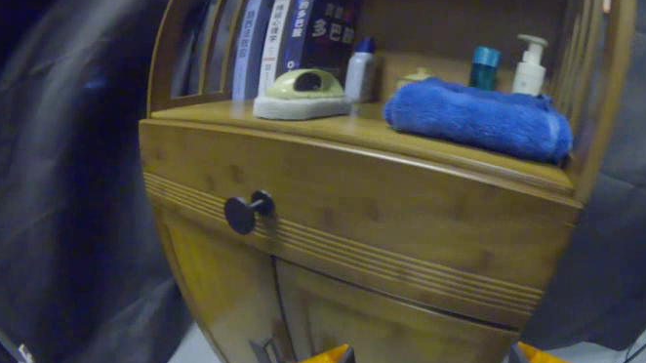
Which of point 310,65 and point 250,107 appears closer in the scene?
point 250,107

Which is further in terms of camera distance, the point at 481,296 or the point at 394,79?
the point at 394,79

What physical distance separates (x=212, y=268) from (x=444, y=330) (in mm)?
345

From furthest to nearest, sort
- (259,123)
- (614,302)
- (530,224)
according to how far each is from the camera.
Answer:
(614,302) → (259,123) → (530,224)

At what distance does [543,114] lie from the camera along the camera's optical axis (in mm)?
224

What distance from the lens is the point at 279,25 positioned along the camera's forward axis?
1.636 ft

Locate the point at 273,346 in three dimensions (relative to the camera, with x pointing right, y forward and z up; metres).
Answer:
(-0.105, 0.467, -0.301)

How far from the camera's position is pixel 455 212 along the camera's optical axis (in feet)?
0.736

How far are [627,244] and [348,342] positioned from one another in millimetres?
644

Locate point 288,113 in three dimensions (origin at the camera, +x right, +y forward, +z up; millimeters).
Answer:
(-40, 325, 80)

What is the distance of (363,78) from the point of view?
1.722ft

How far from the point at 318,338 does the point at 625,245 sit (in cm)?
67.8

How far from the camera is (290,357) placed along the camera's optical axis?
0.462 m

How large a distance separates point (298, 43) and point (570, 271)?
78.9 centimetres

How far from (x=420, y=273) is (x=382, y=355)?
0.567ft

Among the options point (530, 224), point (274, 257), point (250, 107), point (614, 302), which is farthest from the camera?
point (614, 302)

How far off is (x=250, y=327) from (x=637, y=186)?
804mm

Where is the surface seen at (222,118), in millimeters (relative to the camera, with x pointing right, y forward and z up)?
(-118, 347, 83)

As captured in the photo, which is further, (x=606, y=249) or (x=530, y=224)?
(x=606, y=249)

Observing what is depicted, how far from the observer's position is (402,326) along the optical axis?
0.971 feet

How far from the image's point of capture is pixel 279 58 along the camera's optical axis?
52.3cm

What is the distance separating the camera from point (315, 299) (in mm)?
348

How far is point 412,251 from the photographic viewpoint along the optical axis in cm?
25.4
